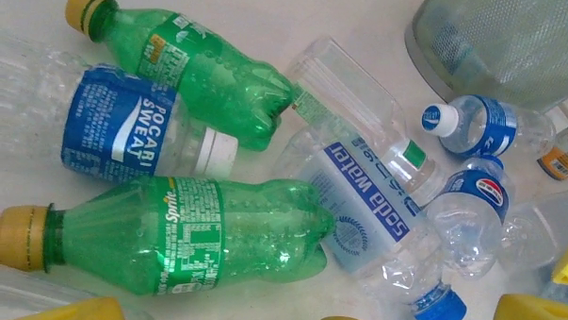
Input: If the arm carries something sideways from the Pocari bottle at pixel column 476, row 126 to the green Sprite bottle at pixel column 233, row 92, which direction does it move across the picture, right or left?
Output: left
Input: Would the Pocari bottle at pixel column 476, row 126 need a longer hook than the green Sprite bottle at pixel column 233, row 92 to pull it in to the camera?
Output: yes
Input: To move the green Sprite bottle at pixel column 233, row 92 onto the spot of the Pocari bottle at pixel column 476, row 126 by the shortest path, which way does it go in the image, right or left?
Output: right
